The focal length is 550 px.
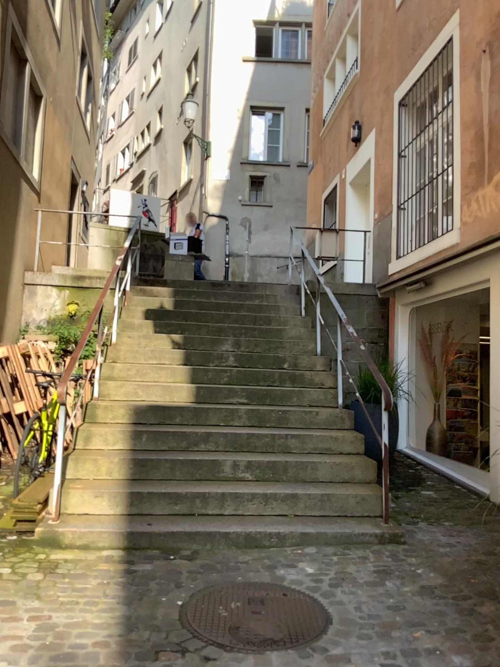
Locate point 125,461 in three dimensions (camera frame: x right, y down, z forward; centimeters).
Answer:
(-96, 99, 421)

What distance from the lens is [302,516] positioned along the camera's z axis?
3.88 meters

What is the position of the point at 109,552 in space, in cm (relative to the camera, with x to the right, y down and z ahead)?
(-85, 132, 330)

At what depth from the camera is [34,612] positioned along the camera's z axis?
8.52 ft

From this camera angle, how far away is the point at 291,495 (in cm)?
403

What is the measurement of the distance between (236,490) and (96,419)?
1497 millimetres

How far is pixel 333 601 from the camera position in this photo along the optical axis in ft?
9.26

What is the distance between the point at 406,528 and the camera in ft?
12.7

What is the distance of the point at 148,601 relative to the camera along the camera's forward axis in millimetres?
2744

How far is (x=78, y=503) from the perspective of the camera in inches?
148

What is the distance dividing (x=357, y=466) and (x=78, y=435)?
2.26 metres

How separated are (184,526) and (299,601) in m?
1.08

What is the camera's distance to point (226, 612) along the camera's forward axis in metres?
2.67

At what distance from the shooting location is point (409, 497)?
463 cm

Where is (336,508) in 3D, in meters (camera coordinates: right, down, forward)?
(0.60, 1.25, 3.93)
